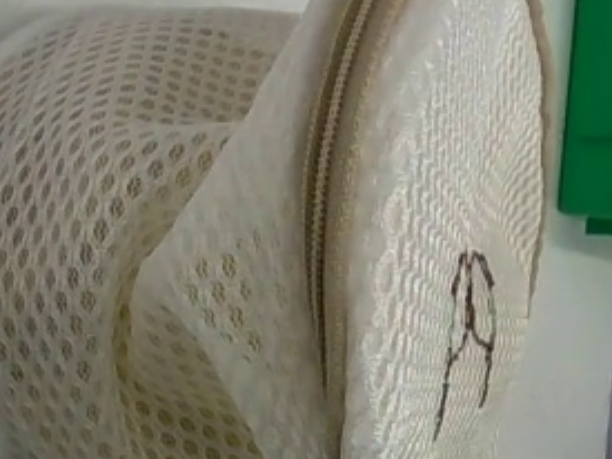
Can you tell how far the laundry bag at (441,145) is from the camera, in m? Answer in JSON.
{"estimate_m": 0.150}
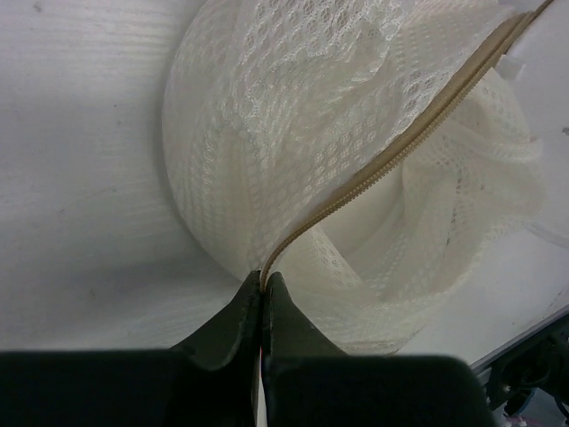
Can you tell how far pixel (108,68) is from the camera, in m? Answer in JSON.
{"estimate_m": 0.124}
